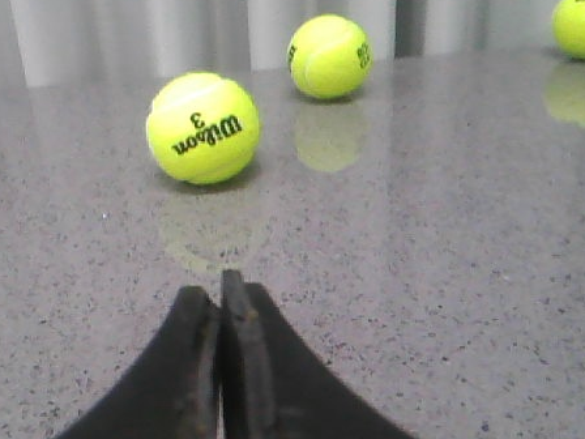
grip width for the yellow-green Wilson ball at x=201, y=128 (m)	0.066
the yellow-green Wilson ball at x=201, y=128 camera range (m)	0.361
